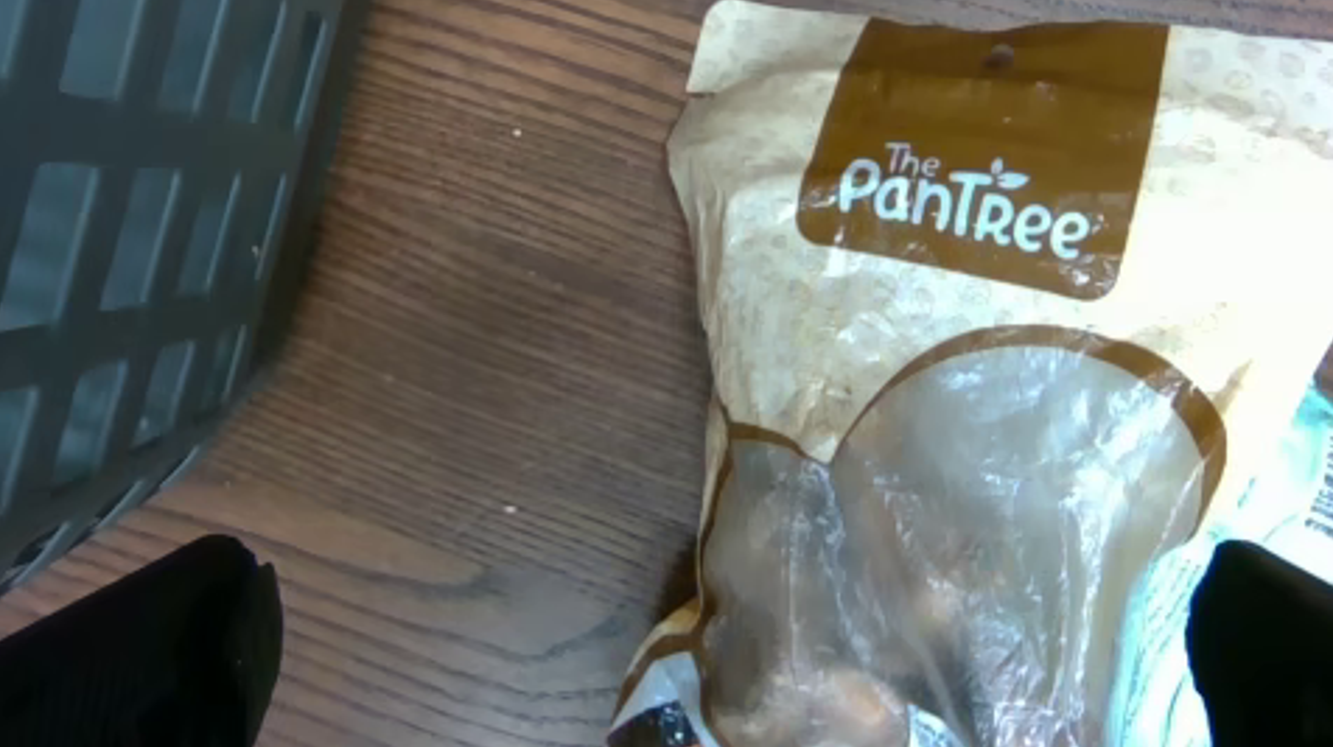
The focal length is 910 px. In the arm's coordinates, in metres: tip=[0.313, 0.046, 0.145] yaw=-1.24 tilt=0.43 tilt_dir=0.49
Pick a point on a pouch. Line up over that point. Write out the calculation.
Pouch: at (1006, 407)
Where the gripper would land: (734, 404)
Error right in the picture ≈ 0.057 m
Error up in the picture ≈ 0.003 m
Picture right, in the arm's axes = (cos(yaw), sin(yaw)) = (cos(-1.24), sin(-1.24)) = (0.325, -0.946)
Picture up, in the arm's axes = (-sin(yaw), cos(yaw)) = (0.946, 0.325)
Move = error right · picture right + error up · picture up = 0.057 · (0.325, -0.946) + 0.003 · (0.946, 0.325) = (0.021, -0.053) m
Target = tip + move = (0.313, 0.046) + (0.021, -0.053) = (0.334, -0.007) m
Length of the move = √(0.021² + (-0.053)²) = 0.057 m
Already lined up (within 0.02 m)? 0.057 ≥ 0.02, so no
